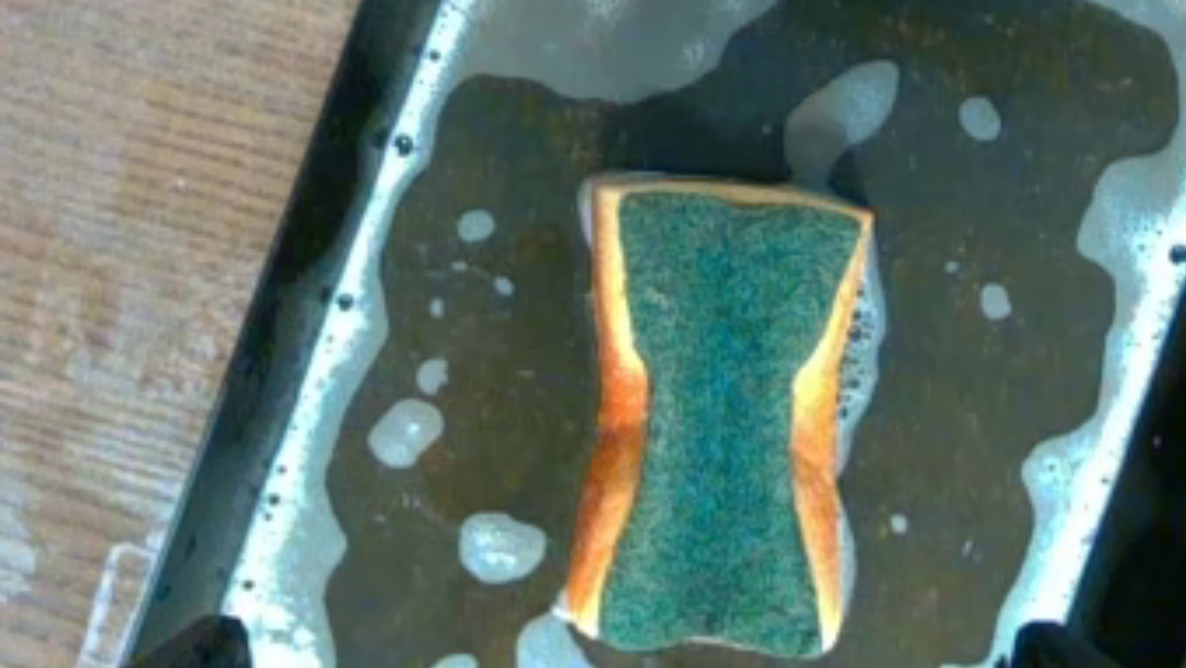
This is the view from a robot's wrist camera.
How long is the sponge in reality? 3.5 inches
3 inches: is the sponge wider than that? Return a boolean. false
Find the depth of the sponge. 8.5 inches
